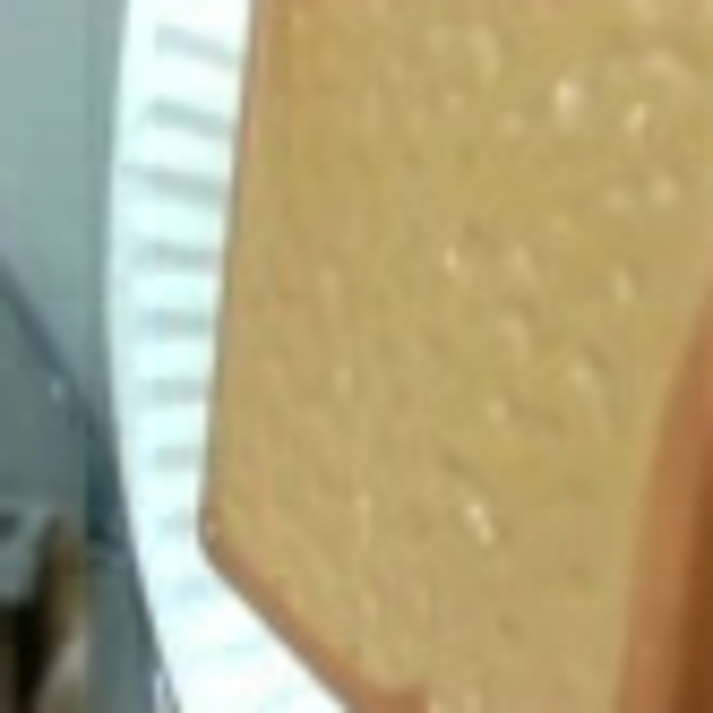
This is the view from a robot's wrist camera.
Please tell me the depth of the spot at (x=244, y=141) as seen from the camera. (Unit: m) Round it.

0.15 metres.

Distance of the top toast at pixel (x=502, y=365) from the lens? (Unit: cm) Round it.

11 centimetres.

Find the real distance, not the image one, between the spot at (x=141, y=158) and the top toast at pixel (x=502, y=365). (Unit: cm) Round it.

8 centimetres.

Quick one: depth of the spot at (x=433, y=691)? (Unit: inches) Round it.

5 inches.

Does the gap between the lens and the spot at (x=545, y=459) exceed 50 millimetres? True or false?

True.

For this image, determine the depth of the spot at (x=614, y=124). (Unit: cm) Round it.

10 centimetres.

